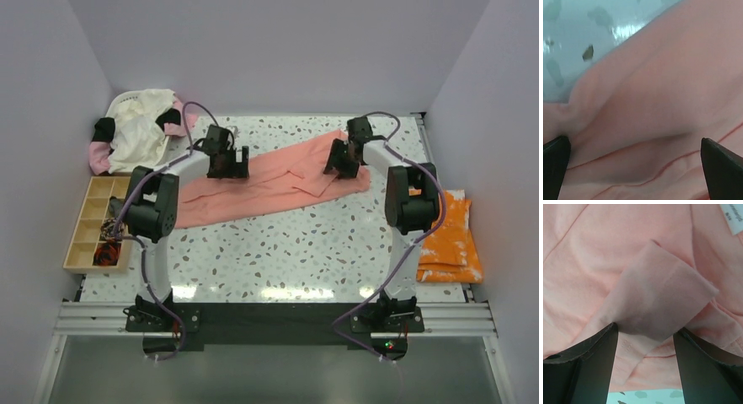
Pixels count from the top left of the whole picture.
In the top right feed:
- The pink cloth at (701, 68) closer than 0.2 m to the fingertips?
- yes
